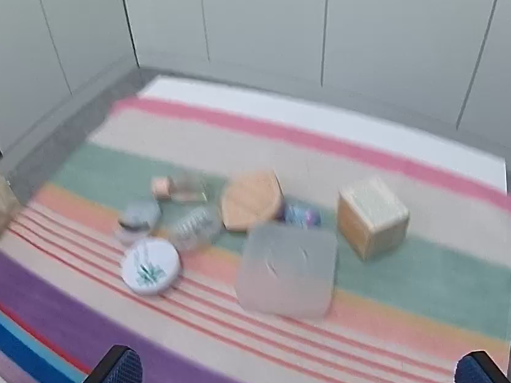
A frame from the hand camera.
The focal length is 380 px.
[INFO] the frosted square plastic container_width: 3.1 inches
[INFO] sensor-to-frosted square plastic container distance: 12.1 inches
